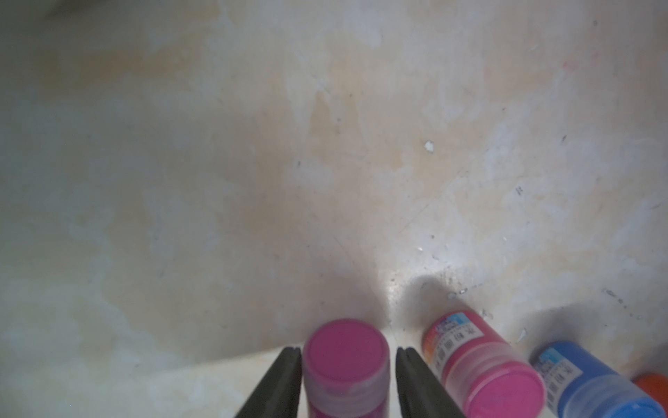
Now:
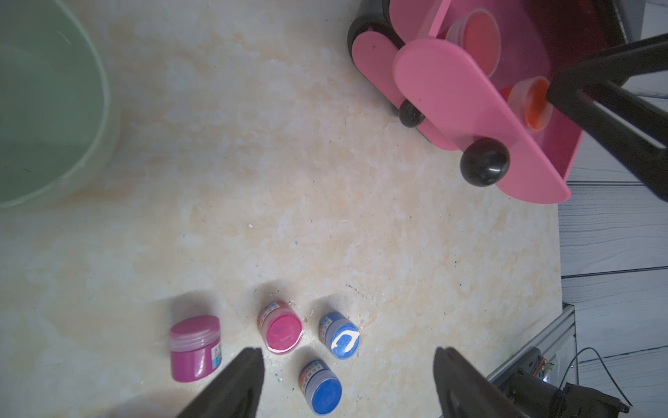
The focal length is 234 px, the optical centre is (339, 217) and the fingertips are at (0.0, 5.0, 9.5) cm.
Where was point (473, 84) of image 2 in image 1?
out of view
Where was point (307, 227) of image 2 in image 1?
[551, 154]
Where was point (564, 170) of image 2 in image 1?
out of view
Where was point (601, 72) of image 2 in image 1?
out of view
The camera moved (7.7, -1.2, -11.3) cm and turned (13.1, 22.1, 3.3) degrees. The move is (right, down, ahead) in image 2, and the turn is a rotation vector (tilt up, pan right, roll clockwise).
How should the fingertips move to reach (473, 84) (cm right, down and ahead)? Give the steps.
Same point in image 1: out of view, so can't triangulate
Depth ≈ 13.2 cm
Right of the camera ≈ 7.5 cm
Down from the camera ≈ -7.1 cm
Offset = (right, down, depth) − fingertips = (7.5, -7.1, 13.2) − (0.0, 5.0, 9.5) = (7.5, -12.1, 3.7) cm
Between the fingers? no
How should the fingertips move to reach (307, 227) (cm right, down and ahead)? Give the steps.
Same point in image 1: (551, 154)
Lens distortion: small
Without the rotation = (551, 154) rotated by (-13.1, -22.1, -3.3) degrees = (419, 210)
Parallax in x = 419 − 307 = 112 px
Pixels from centre = 419 − 339 = 80 px
Depth = (focal length × move right − pixels from centre × move ahead) / parallax = (234 × 7.7 − 80 × (-11.3)) / 112 = (1801.8 − (-904)) / 112 = 2705.8 / 112 = 24.2 cm
Right of the camera ≈ -3.4 cm
Down from the camera ≈ 0.9 cm
Offset = (right, down, depth) − fingertips = (-3.4, 0.9, 24.2) − (0.0, 5.0, 9.5) = (-3.4, -4.1, 14.7) cm
Between the fingers? no
